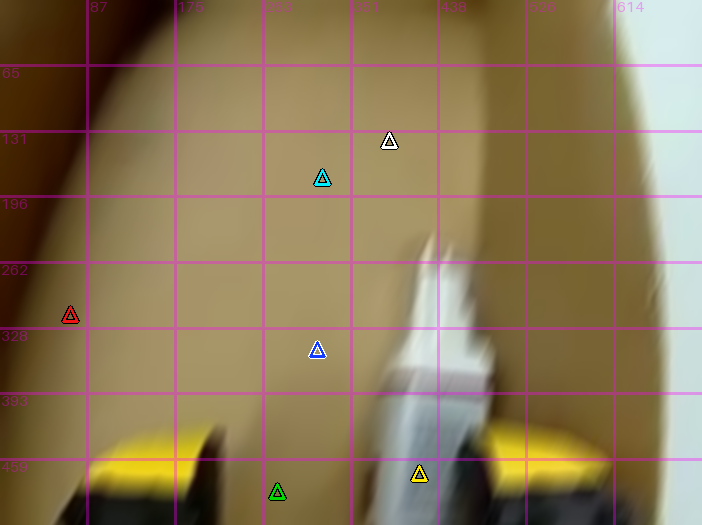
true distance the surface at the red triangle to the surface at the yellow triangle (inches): 4
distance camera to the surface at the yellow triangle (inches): 5
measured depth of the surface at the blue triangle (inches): 6
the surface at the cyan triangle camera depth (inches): 7
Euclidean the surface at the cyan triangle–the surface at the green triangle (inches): 4
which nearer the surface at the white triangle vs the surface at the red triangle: surface at the red triangle
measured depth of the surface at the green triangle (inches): 6
